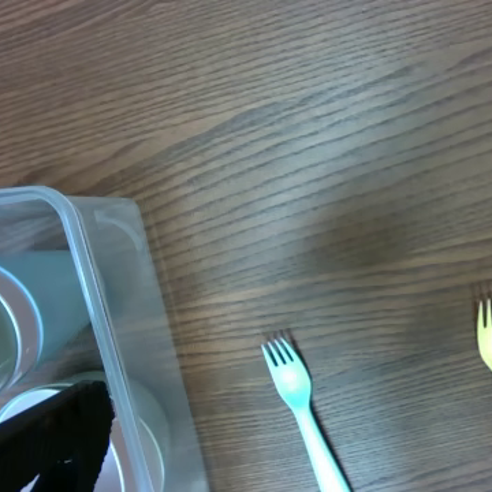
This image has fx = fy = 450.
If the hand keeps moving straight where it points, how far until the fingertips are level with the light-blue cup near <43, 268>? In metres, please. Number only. 0.159
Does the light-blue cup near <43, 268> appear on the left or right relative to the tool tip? left
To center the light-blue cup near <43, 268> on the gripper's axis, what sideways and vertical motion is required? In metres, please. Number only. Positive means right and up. (-0.162, -0.051)
